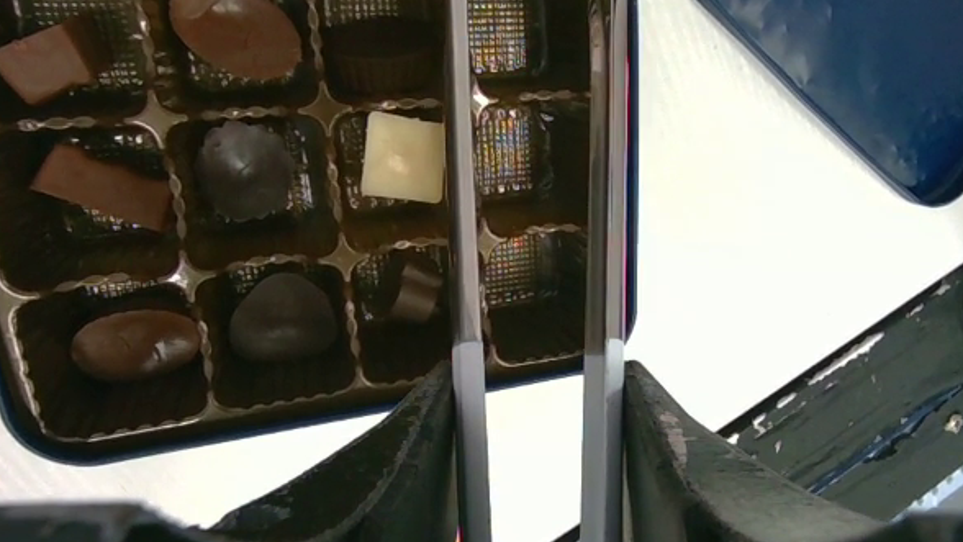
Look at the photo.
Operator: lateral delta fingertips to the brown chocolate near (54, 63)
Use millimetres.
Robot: Left 126 millimetres.
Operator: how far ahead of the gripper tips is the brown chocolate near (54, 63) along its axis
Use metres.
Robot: 0.081 metres.
